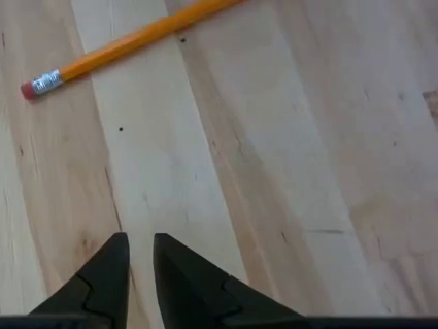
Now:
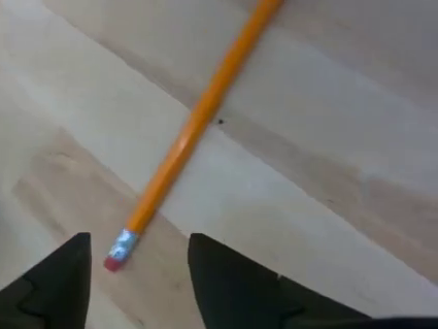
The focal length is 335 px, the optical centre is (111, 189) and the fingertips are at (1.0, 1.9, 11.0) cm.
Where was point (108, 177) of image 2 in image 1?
[71, 30]
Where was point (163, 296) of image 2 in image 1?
[51, 139]
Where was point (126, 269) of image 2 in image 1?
[37, 104]
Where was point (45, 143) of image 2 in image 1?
out of view
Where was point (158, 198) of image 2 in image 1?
[96, 63]
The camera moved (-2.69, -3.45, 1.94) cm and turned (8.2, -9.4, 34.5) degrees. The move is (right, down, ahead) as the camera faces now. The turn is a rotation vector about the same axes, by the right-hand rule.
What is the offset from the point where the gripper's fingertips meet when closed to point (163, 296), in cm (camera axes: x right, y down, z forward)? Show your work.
Match in image 1: (51, 139)
Lens distortion: small
With the camera's turn undone = (51, 139) rotated by (-8.2, 9.4, -34.5) degrees = (100, 211)
Shift in y = 211 - 296 = -85 px
Pixels from centre = 211 - 189 = 22 px
Depth = (focal length * move down - pixels from centre * move ahead) / shift = (335 * (-3.45) - 22 * 1.94) / (-85) = (-1155.75 - 42.68) / (-85) = -1198.43 / (-85) = 14.1 cm
Right of the camera = (x - centre x) * depth / focal length = (163 - 111) * 14.1 / 335 = 2.2 cm
Down from the camera = (y - centre y) * depth / focal length = (296 - 189) * 14.1 / 335 = 4.5 cm
From the fingertips = (right, down, depth) - fingertips = (2.2, 4.5, 14.1) - (1.0, 1.9, 11.0) = (1.2, 2.6, 3.1) cm
Is that point where the fingertips would close? no
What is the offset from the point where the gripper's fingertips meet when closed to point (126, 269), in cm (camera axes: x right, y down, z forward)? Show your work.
Match in image 1: (37, 104)
Lens distortion: small
With the camera's turn undone = (37, 104) rotated by (-8.2, 9.4, -34.5) degrees = (71, 191)
Shift in y = 191 - 269 = -78 px
Pixels from centre = 191 - 189 = 2 px
Depth = (focal length * move down - pixels from centre * move ahead) / shift = (335 * (-3.45) - 2 * 1.94) / (-78) = (-1155.75 - 3.88) / (-78) = -1159.63 / (-78) = 14.9 cm
Right of the camera = (x - centre x) * depth / focal length = (126 - 111) * 14.9 / 335 = 0.7 cm
Down from the camera = (y - centre y) * depth / focal length = (269 - 189) * 14.9 / 335 = 3.6 cm
From the fingertips = (right, down, depth) - fingertips = (0.7, 3.6, 14.9) - (1.0, 1.9, 11.0) = (-0.3, 1.7, 3.9) cm
Is that point where the fingertips would close? no
